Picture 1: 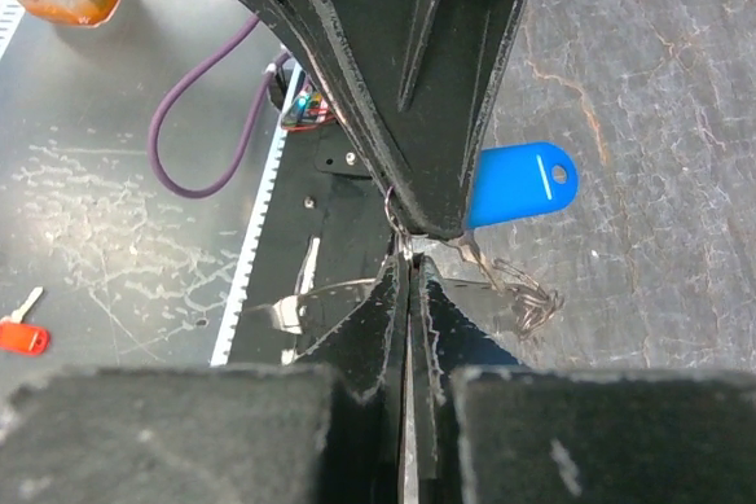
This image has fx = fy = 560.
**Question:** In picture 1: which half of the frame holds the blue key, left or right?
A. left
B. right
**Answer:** B. right

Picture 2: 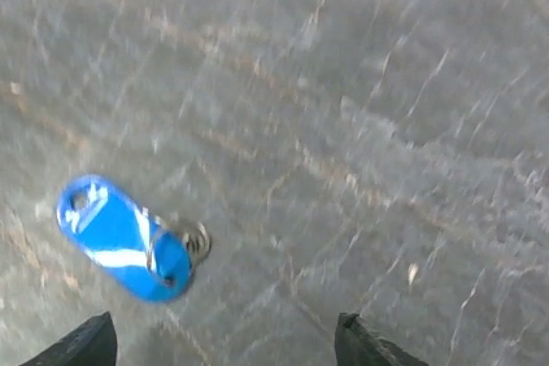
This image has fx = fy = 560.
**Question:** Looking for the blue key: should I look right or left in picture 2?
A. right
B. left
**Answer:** B. left

